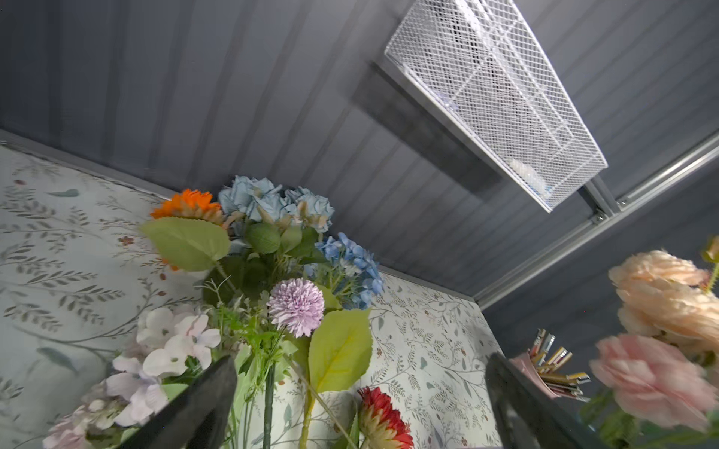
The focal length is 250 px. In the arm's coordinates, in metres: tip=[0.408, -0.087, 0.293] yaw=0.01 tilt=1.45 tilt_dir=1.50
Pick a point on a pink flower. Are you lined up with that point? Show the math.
Pink flower: pixel (296, 304)
Going straight down, the gripper lands: below the picture
Gap right in the picture ≈ 0.019 m
Gap up in the picture ≈ 0.135 m
Picture right, in the arm's axes = (cos(yaw), sin(yaw)) = (cos(0.01), sin(0.01)) = (1.000, 0.010)
Picture up, in the arm's axes = (-sin(yaw), cos(yaw)) = (-0.010, 1.000)
Move = gap right × picture right + gap up × picture up = 0.019 × (1.000, 0.010) + 0.135 × (-0.010, 1.000) = (0.018, 0.135) m
Goal = tip + move = (0.408, -0.087) + (0.018, 0.135) = (0.426, 0.048) m
Distance to move = √(0.018² + 0.135²) = 0.136 m
Lined up (within 0.02 m)? 0.136 ≥ 0.02, so no
